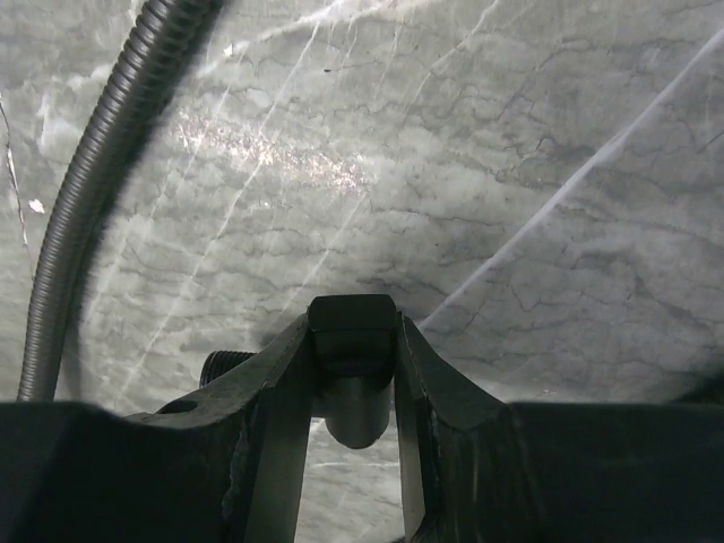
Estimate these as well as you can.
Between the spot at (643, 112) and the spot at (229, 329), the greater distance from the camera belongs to the spot at (229, 329).
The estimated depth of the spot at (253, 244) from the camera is 6.1 inches.
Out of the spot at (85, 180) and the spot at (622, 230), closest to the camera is the spot at (622, 230).
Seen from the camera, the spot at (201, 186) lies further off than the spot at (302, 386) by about 1.4 inches.
